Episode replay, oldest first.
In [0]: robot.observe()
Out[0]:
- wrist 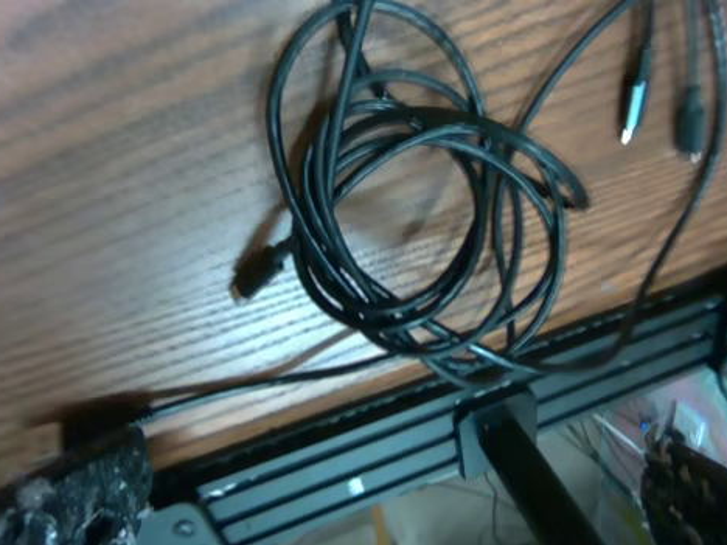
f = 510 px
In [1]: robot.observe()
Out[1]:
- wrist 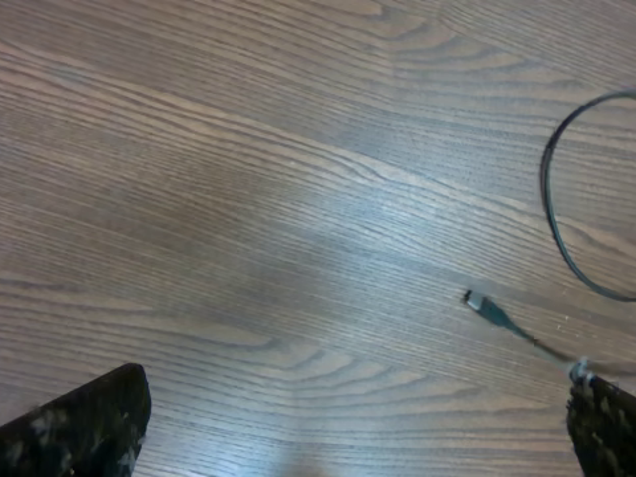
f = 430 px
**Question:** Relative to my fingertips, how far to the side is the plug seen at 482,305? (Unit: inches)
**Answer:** right by 4.0

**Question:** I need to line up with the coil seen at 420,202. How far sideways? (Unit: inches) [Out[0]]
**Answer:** right by 0.3

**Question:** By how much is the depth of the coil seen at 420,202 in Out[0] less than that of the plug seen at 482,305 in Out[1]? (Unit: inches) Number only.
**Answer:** 5.9

